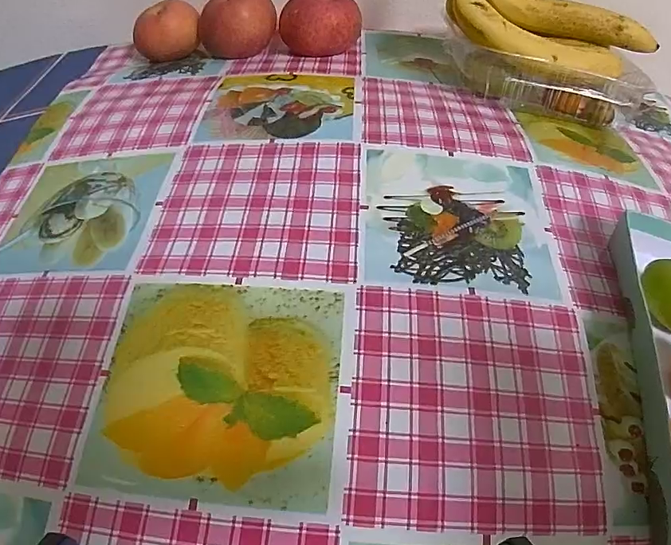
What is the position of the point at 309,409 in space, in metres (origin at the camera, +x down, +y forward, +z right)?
(0.060, 0.209, -0.011)

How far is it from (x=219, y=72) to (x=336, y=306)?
0.983 feet

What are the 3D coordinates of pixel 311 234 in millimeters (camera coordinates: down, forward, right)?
(-22, 284, -14)

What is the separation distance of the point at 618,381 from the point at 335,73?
0.34 meters

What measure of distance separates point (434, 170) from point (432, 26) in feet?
0.93

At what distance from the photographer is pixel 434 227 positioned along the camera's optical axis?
0.29 metres

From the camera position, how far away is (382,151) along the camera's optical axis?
0.33 meters

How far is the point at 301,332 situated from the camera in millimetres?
237

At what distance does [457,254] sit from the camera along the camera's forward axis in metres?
0.28

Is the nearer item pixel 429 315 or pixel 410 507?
pixel 410 507

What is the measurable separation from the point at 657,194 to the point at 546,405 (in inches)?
9.15

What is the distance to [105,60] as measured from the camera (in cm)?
48.6

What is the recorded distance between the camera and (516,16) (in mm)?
373

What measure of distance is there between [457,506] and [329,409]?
70 mm

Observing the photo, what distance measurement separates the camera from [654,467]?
0.594 ft

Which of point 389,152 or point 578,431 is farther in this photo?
point 389,152

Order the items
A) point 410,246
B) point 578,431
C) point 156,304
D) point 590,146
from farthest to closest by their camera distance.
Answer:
point 590,146
point 410,246
point 156,304
point 578,431

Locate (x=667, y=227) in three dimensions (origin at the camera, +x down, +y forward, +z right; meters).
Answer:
(-0.044, 0.272, 0.219)

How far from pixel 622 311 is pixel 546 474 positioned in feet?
0.40

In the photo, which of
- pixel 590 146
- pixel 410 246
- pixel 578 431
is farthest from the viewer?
pixel 590 146

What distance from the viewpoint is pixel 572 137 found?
36.8 centimetres

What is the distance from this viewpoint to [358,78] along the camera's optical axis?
0.42 metres

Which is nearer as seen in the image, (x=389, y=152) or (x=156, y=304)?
(x=156, y=304)
